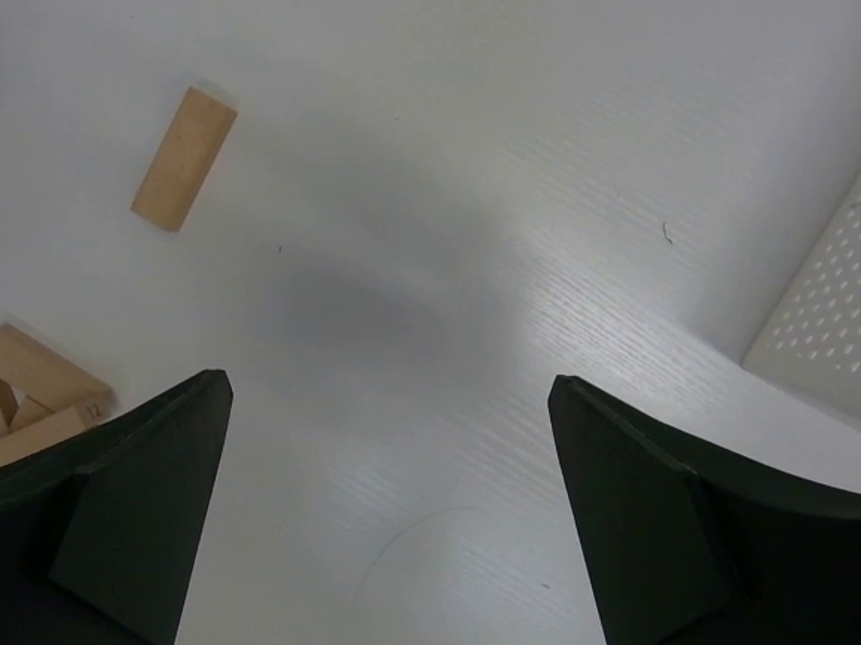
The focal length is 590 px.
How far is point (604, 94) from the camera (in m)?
0.29
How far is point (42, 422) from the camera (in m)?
0.33
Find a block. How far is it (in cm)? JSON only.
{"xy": [201, 124], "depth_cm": 30.9}
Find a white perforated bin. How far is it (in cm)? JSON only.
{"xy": [806, 349], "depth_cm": 25.1}
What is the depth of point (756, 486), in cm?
7.7
